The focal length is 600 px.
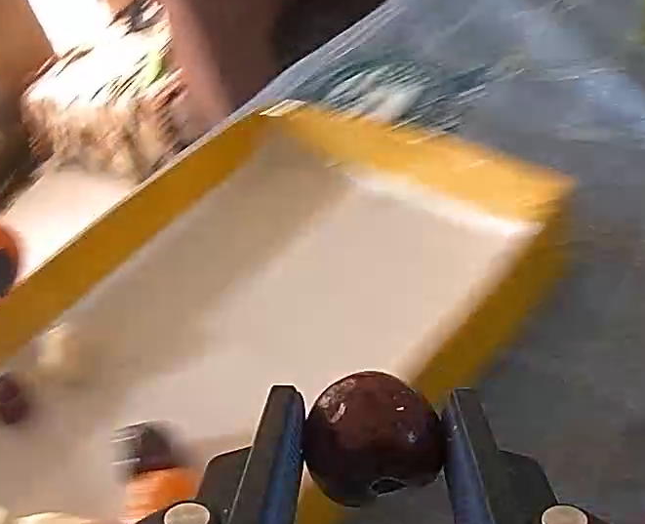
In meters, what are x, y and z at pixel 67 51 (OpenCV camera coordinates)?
(-1.276, -1.029, 2.657)

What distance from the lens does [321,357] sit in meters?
0.273

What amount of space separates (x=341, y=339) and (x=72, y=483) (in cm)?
15.0

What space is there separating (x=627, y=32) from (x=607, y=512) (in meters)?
0.373

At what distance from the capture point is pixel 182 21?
1.327 meters

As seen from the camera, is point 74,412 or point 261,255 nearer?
point 74,412

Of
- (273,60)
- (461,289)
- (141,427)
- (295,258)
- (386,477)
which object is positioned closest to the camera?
(386,477)

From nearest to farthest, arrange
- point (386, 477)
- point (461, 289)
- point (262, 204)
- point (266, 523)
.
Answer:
point (266, 523) → point (386, 477) → point (461, 289) → point (262, 204)

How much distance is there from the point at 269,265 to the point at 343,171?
80 mm

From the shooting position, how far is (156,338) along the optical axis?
12.46 inches

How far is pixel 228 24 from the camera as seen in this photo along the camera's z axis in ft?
4.432

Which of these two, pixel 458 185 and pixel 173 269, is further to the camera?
pixel 173 269

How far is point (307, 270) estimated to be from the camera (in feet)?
1.050

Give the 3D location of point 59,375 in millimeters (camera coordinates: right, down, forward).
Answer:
(-152, 65, 318)

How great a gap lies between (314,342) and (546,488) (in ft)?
0.654

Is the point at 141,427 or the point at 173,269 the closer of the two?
the point at 141,427

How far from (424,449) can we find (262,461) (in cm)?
3.1

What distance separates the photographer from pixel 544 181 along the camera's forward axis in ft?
0.822

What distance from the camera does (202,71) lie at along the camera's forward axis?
142.2 cm

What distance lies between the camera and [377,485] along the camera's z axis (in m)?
0.109

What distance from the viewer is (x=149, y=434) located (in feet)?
0.798

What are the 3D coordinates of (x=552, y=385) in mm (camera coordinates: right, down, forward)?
(91, 50, 224)
